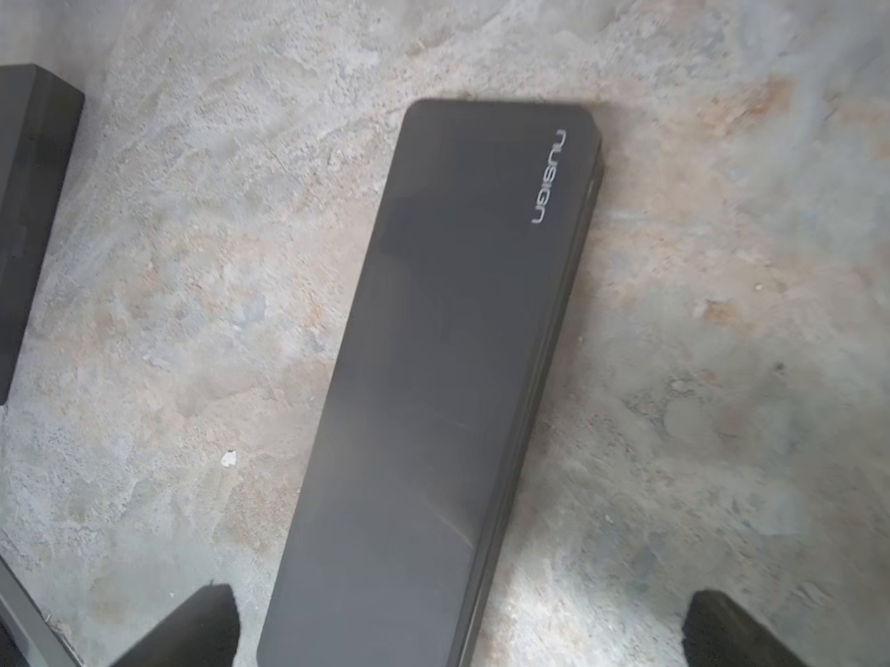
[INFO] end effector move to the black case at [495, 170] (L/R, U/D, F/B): Right by 0.010m, then up by 0.063m, then forward by 0.103m.
